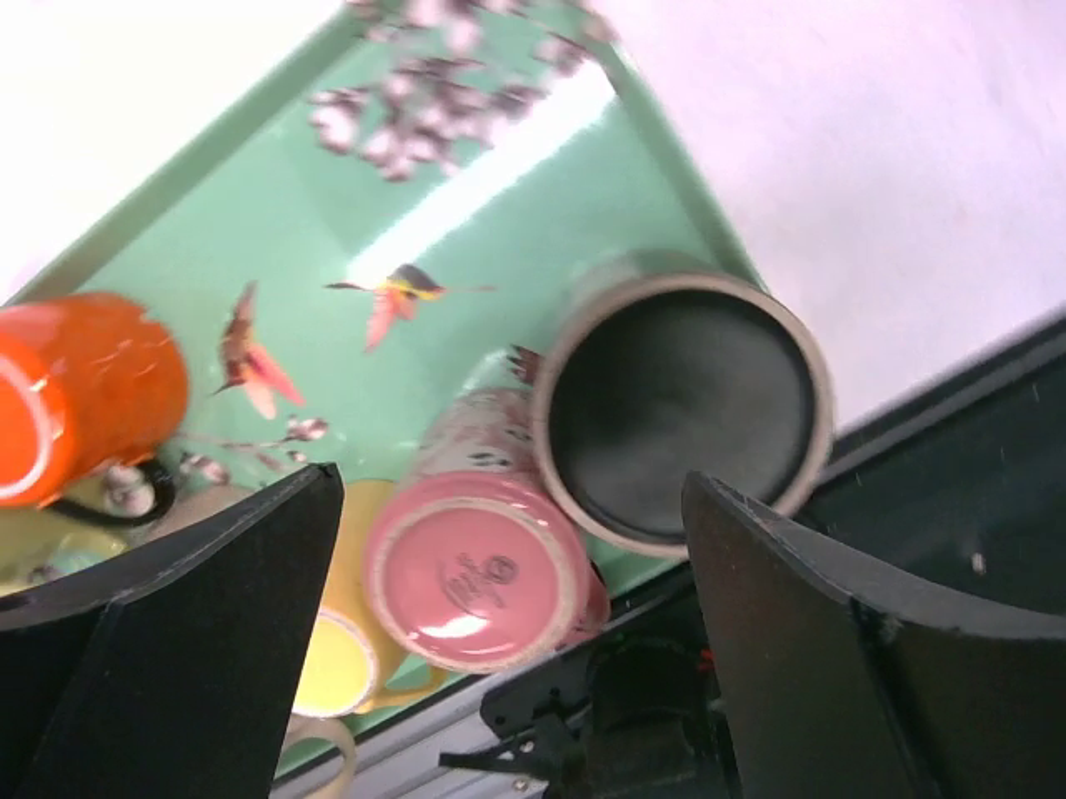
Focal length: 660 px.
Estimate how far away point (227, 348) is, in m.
0.343
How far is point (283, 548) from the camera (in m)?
0.118
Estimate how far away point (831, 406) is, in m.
0.217
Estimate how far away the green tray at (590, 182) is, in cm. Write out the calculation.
True size ~ 26.6 cm
Edges: (182, 347), (647, 91)
Size in the image = sqrt((647 - 182)**2 + (347 - 91)**2) = 531 px
Depth = focal length * true size / size in the image = 660 * 26.6 / 531 = 33.1 cm
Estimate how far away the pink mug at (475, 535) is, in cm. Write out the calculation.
True size ~ 7.6 cm
Edges: (364, 580), (553, 505)
Size in the image = sqrt((553 - 364)**2 + (580 - 505)**2) = 203 px
Depth = focal length * true size / size in the image = 660 * 7.6 / 203 = 24.7 cm
